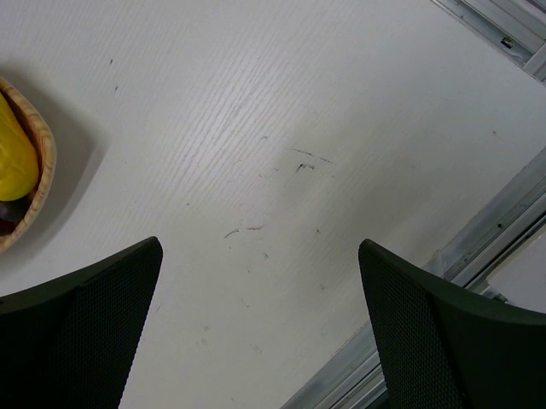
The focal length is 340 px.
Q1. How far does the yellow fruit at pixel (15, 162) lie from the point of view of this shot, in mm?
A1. 268 mm

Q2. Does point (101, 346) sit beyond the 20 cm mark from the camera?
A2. no

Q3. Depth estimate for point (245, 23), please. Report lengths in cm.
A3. 25.2 cm

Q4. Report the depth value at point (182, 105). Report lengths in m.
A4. 0.276 m

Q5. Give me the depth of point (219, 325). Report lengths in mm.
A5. 316 mm

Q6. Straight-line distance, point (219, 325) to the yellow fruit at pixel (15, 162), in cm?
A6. 22.2 cm

